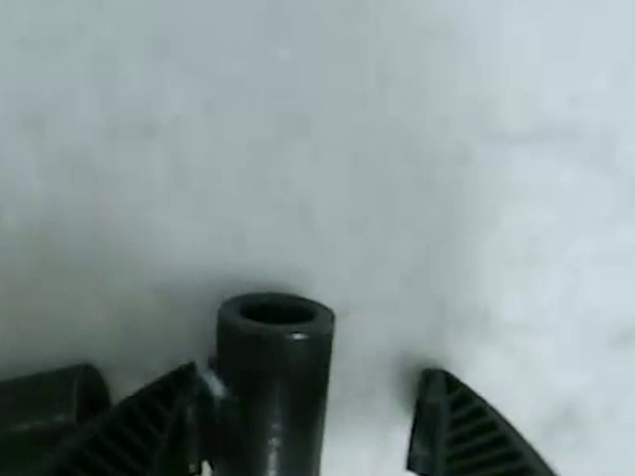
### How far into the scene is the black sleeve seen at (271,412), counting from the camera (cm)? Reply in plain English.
The distance between the lens and the black sleeve seen at (271,412) is 11.8 centimetres.

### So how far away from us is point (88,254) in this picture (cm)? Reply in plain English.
The z-distance from the camera to point (88,254) is 12.6 centimetres.

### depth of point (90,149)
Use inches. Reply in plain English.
Along the camera's viewing axis, point (90,149) is 4.8 inches out.

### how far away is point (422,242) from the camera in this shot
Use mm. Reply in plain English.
From the lens, point (422,242) is about 127 millimetres away.

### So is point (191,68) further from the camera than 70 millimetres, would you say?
Yes.

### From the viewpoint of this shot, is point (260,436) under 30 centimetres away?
Yes.

